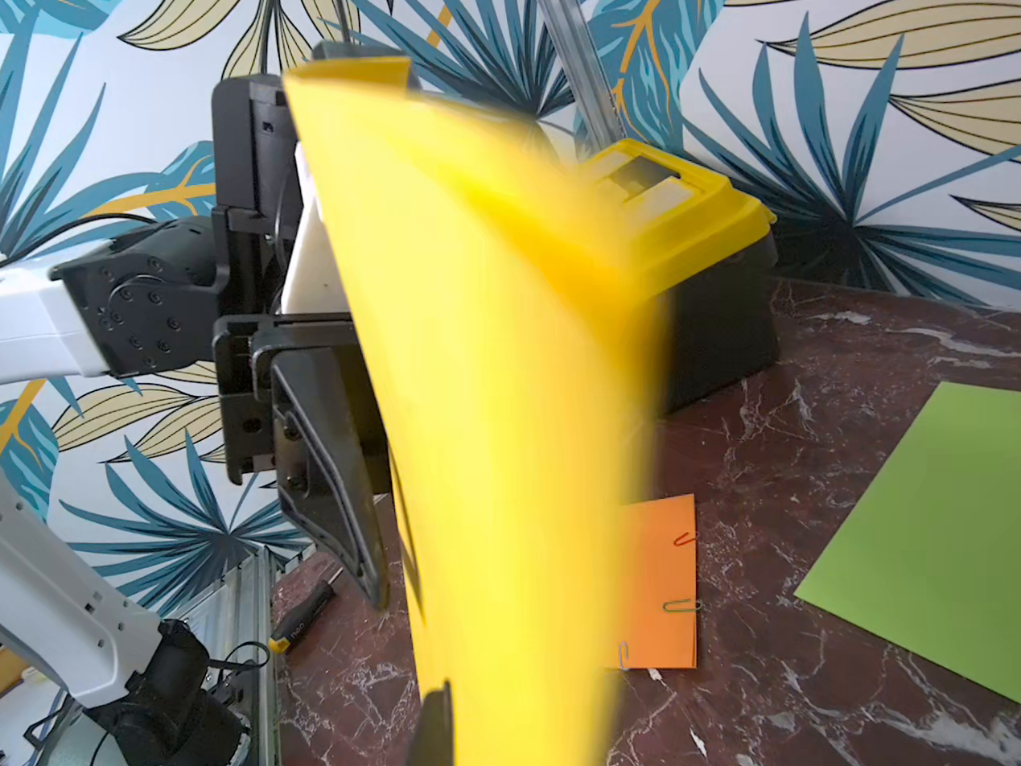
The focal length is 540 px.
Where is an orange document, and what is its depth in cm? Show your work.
Pixel: (658, 641)
Opposite edges: (629, 581), (695, 582)
Size in the image = √((695 − 629)² + (582 − 581)²) = 66 px
Real size ≈ 4.9 cm
Depth = focal length × real size ÷ size in the image = 540 × 4.9 ÷ 66 = 40.1 cm
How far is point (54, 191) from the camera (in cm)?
60.7
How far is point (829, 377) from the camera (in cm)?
49.0
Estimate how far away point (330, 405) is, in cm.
16.9
